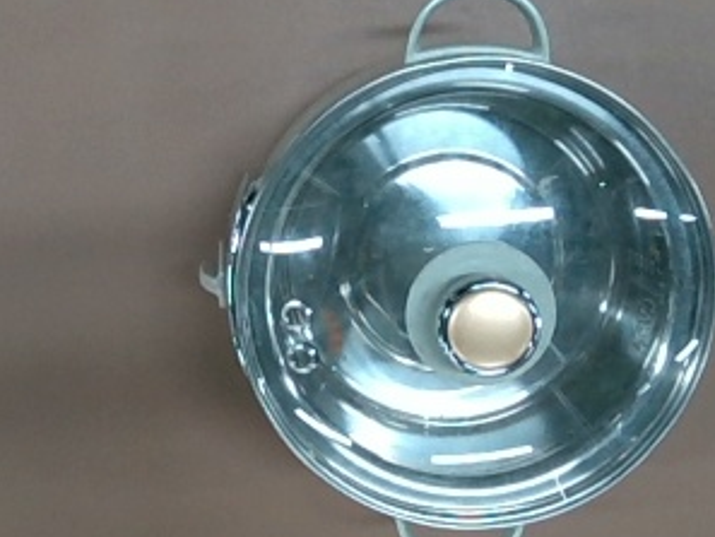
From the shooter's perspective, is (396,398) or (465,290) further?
(396,398)

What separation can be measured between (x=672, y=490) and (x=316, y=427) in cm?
27.5

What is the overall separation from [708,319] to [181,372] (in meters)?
0.321

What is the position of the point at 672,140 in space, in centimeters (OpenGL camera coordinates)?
(19.5, 8.0, -58.7)

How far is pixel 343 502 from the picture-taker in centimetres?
62.5

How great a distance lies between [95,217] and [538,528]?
35.5 centimetres

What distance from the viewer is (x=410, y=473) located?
503 mm

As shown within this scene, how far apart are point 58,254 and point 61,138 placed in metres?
0.074

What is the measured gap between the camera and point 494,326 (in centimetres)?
41.7

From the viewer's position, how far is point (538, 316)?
42.1 centimetres

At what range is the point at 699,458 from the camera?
0.623 m

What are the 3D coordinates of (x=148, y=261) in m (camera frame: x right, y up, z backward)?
(-0.135, 0.005, -0.593)

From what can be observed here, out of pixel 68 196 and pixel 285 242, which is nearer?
pixel 285 242

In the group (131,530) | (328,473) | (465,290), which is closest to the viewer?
(465,290)

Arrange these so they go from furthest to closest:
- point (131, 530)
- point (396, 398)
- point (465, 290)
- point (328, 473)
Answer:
1. point (131, 530)
2. point (396, 398)
3. point (328, 473)
4. point (465, 290)

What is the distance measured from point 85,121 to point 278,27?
5.30 inches

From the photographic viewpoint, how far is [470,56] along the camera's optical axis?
0.452 metres

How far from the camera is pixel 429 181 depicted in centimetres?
55.4

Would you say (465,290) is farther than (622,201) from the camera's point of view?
No

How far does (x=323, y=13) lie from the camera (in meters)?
0.568

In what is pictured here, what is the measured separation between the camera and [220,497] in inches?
24.51

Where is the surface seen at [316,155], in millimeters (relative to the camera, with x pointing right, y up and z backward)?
(-22, 59, -484)

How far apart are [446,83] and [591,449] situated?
0.678 ft
